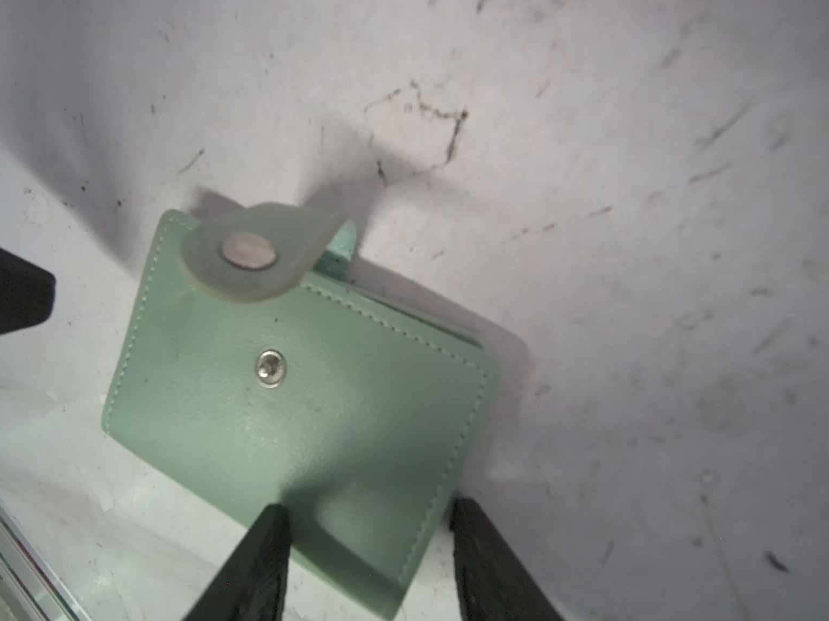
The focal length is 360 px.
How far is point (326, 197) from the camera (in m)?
0.097
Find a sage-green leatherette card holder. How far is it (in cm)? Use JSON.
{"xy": [349, 442], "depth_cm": 9.1}
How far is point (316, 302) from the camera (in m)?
0.091
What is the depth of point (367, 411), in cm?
8.9
